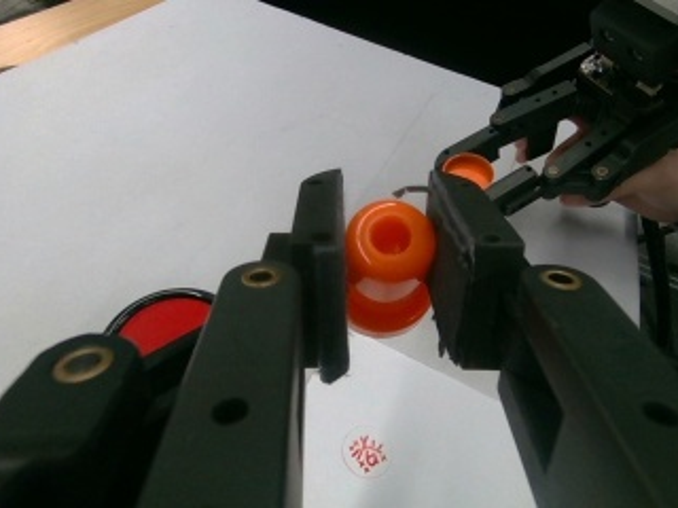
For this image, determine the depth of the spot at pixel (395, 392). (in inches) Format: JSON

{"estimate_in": 9.2}

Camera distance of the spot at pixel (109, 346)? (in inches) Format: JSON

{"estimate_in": 2.4}

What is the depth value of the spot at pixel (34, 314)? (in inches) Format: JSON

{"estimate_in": 9.1}

